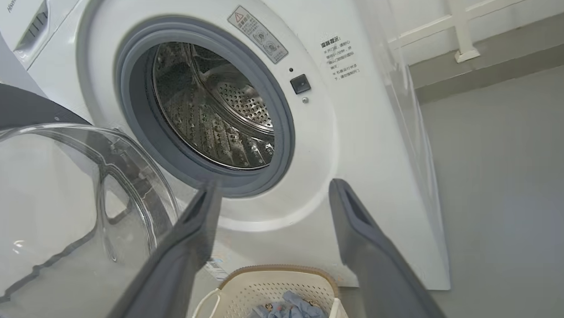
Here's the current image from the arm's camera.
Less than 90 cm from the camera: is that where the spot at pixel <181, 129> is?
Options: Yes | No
Yes
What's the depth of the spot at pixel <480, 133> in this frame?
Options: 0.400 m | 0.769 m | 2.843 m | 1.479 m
0.769 m
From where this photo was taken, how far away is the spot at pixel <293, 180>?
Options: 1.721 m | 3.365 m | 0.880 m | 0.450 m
0.450 m
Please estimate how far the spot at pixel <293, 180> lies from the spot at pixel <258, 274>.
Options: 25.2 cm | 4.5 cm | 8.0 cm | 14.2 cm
25.2 cm
